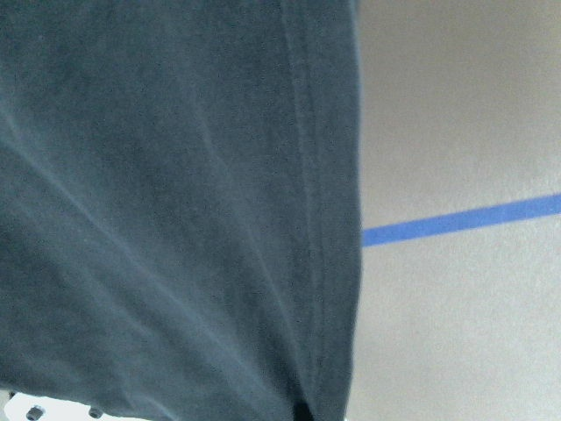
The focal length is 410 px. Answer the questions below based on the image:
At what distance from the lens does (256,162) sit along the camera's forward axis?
140mm

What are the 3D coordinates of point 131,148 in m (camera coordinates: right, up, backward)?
(-0.056, 0.023, -0.152)

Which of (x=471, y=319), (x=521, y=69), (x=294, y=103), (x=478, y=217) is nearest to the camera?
(x=294, y=103)

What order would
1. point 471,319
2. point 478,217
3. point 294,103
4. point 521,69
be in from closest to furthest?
point 294,103, point 521,69, point 478,217, point 471,319

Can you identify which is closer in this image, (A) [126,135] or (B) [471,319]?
(A) [126,135]

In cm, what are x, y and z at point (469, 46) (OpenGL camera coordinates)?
(7.1, 6.1, -15.2)

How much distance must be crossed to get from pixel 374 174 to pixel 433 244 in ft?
0.154

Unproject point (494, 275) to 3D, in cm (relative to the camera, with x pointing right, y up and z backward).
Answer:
(10.5, -3.3, -19.9)

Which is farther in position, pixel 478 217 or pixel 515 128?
pixel 478 217

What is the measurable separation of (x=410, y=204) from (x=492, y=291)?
0.066 meters

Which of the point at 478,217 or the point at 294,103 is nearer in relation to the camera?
the point at 294,103

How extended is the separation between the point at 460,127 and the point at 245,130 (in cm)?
9.2

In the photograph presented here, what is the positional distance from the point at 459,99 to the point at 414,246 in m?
0.071

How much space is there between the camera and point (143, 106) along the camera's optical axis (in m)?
0.149

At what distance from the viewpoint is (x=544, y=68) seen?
15.3 centimetres

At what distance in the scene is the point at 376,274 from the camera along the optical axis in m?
0.208

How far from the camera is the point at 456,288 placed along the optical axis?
20.6 centimetres

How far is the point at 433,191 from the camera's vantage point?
0.600 feet

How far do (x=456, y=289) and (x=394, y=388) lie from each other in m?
0.081

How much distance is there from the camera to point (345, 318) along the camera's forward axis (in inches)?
5.45

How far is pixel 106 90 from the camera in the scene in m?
0.151

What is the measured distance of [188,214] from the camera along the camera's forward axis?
15.1 cm
